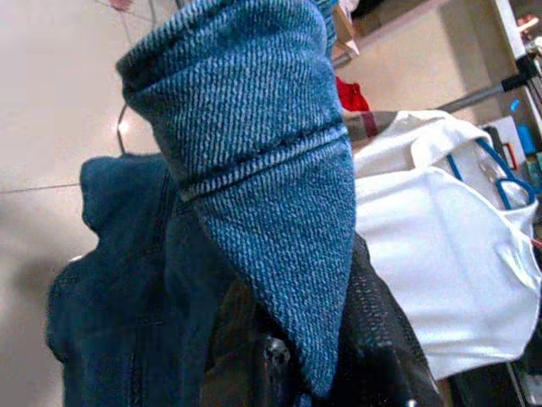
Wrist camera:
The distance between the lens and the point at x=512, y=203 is 54.2 centimetres.
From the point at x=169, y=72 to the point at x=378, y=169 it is 55.1 centimetres.
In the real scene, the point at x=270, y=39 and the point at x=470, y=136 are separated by 55.3 centimetres, point to point.
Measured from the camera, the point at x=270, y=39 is 6.4 centimetres away.
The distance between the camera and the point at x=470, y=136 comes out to 51.9 centimetres.
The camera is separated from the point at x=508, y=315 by 53.5 centimetres.
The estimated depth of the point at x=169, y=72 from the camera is 6.3 centimetres.
